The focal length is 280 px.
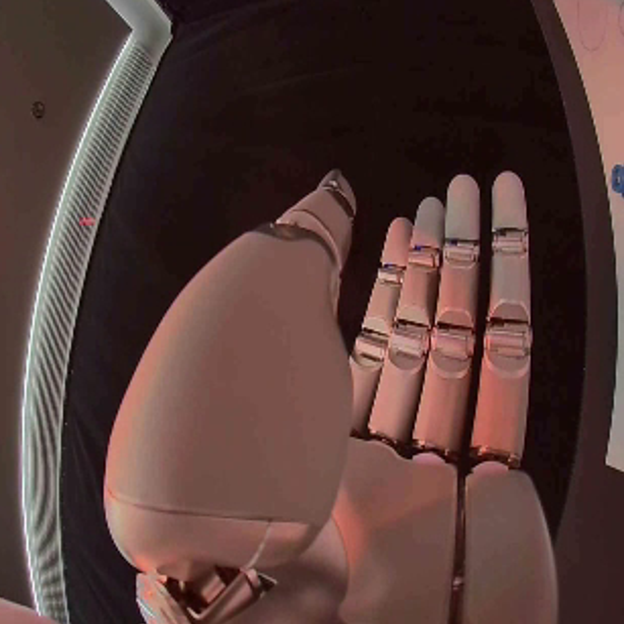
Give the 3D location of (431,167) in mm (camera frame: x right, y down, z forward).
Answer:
(279, -262, 571)

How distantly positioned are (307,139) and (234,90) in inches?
14.75

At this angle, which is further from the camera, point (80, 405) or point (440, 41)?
point (80, 405)

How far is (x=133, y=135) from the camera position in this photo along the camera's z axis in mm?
1043

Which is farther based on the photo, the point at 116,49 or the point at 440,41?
the point at 116,49

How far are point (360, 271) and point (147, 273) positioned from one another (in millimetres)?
727

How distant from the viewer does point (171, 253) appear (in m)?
0.827

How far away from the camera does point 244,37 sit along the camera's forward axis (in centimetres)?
84.2

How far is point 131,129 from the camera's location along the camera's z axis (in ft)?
3.556

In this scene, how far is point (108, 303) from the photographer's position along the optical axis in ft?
3.050

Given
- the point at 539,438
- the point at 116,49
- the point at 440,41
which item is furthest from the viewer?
the point at 116,49

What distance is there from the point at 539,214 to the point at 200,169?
3.159 ft

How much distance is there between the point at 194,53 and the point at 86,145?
0.623m

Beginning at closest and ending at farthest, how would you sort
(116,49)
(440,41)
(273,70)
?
(440,41) < (273,70) < (116,49)

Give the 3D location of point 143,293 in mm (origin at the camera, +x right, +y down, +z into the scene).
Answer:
(-582, -40, 858)

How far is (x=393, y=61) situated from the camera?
62.7 centimetres

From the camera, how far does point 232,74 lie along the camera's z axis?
835 millimetres

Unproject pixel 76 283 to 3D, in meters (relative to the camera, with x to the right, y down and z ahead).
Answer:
(-1.069, -0.076, 0.991)

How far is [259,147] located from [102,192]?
88.7 centimetres

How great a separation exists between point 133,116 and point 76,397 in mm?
1117

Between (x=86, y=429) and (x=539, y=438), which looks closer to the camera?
(x=539, y=438)

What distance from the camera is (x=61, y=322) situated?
952 millimetres

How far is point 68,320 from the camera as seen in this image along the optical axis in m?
0.972
